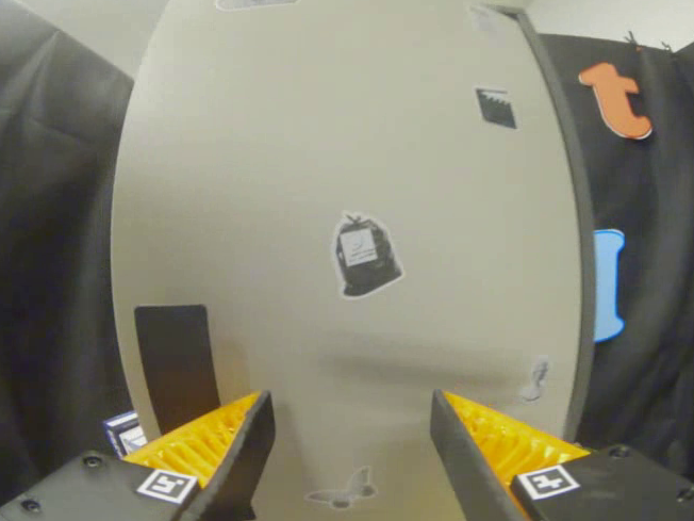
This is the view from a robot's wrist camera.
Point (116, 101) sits 706 millimeters from the camera.
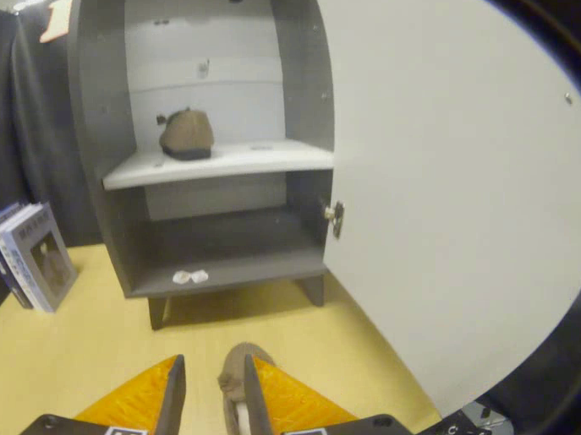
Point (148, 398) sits 73 millimeters from the camera.
